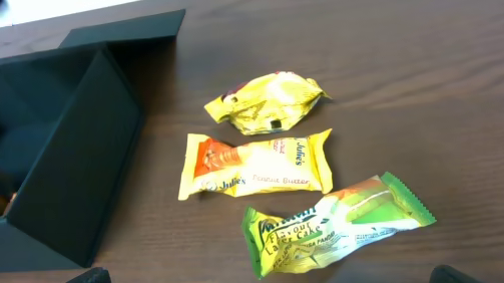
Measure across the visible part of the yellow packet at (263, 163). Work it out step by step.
Real size ≈ 11.4 cm
Endpoints: (184, 167), (325, 161)
Apparent size = √((325 − 184)² + (167 − 161)²) = 141 px
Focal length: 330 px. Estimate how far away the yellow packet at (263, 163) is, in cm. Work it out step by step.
Depth = focal length × real size / apparent size = 330 × 11.4 / 141 = 26.7 cm
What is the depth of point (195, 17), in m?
0.471
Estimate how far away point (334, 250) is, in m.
0.216
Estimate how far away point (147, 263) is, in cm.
23.9
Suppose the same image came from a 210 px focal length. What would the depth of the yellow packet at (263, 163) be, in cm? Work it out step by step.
Depth = focal length × real size / apparent size = 210 × 11.4 / 141 = 17.0 cm
